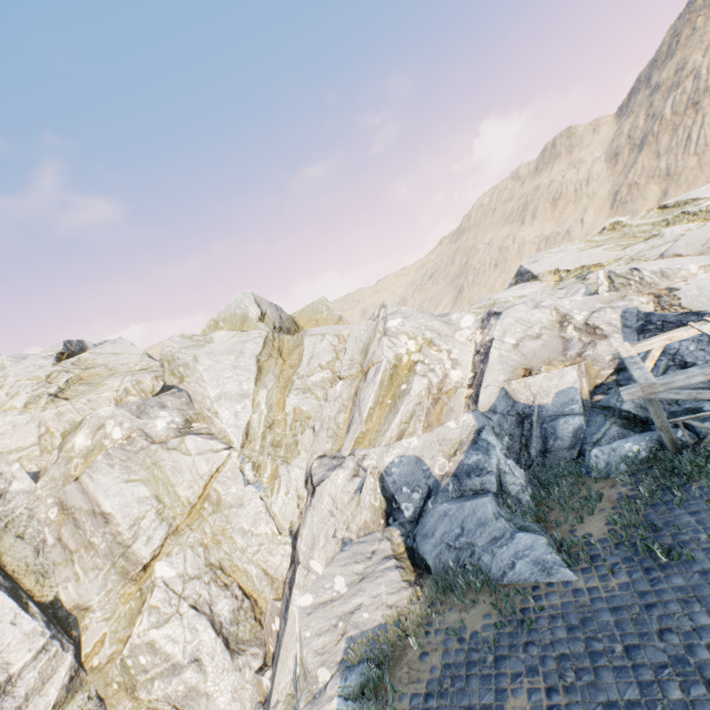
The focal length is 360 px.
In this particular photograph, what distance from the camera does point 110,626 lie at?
48.4 feet

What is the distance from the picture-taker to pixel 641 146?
62.1 metres

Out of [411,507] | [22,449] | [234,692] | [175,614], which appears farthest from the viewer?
[22,449]

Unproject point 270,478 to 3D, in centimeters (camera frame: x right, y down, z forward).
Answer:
(-391, 569, 1634)

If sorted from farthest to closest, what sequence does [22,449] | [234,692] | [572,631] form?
1. [22,449]
2. [234,692]
3. [572,631]

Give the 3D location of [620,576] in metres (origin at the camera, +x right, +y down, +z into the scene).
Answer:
(4.87, 4.05, 6.50)

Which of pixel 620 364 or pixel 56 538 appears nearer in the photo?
pixel 620 364

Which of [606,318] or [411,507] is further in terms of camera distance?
[606,318]

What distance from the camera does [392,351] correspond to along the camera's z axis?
15.5 metres

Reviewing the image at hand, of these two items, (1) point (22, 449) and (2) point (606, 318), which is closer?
(2) point (606, 318)

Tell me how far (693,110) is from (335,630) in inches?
3143

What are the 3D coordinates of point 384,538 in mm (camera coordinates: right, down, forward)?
(866, 5410, 10461)

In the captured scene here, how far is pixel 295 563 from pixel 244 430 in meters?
6.30

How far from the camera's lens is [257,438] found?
17.4 m

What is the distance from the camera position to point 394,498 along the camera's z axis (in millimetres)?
11750

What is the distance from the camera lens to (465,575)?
791 centimetres

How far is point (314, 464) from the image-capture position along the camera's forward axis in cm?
1575

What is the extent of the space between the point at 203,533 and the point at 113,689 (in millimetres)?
6462

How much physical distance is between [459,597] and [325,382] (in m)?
13.0

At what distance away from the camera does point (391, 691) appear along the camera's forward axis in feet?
20.6

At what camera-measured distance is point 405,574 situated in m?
9.09

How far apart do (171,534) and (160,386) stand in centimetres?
891

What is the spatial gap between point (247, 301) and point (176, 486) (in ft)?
37.3
